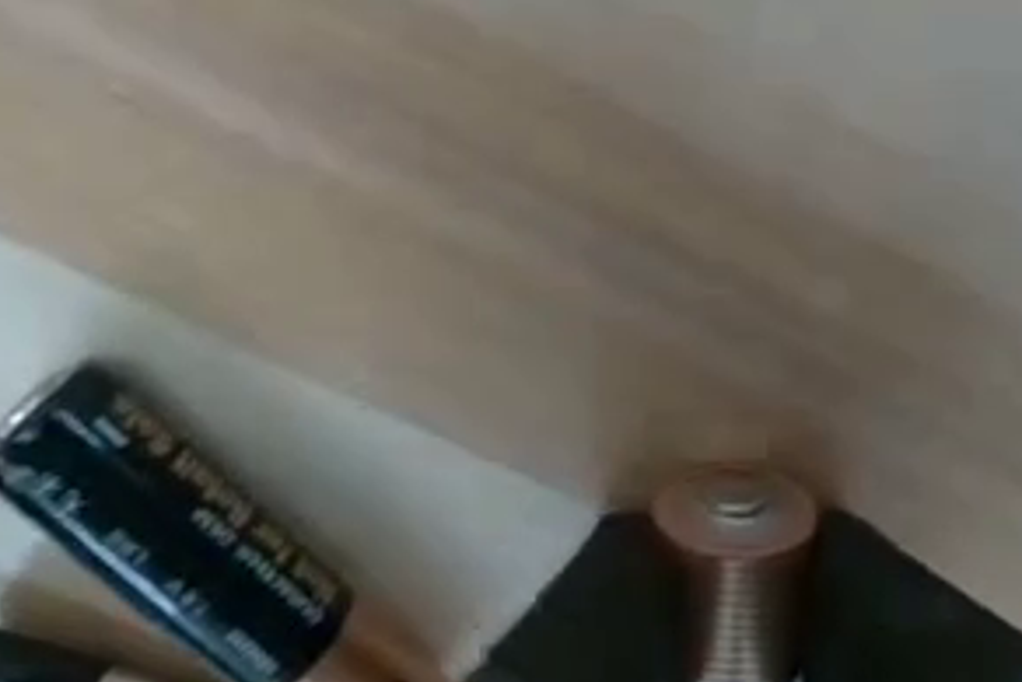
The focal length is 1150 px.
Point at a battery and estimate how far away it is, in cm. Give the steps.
Location: (89, 463)
Edge pixels: (161, 625), (265, 507)
Size in the image = √((265 - 161)² + (625 - 507)²) = 157 px
True size ≈ 1.4 cm
Distance = focal length × true size / size in the image = 1150 × 1.4 / 157 = 10.3 cm
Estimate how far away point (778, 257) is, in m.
0.087
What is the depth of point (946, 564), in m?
0.101
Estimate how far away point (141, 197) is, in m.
0.085
